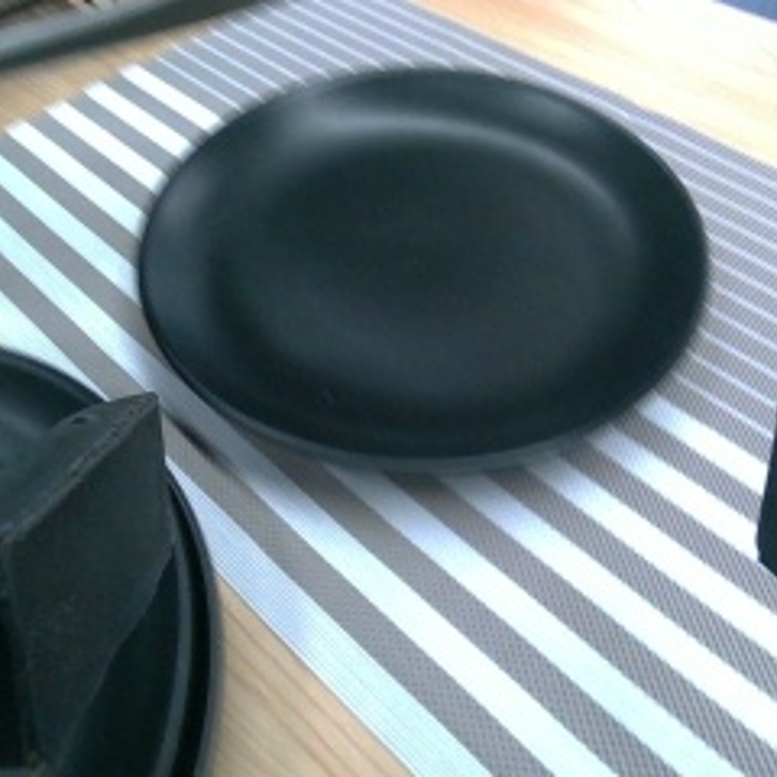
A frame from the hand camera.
1. Is the 0.11 m finger gap too small to fit the black plate located at column 428, row 250?
yes
2. Toward which side of the frame must the black plate located at column 428, row 250 be moved to get to the grey striped placemat located at column 623, row 584? Say left or right.
right
3. With respect to the image's vertical axis, is the grey striped placemat located at column 623, row 584 displaced down or up from the black plate located at column 428, row 250?
down
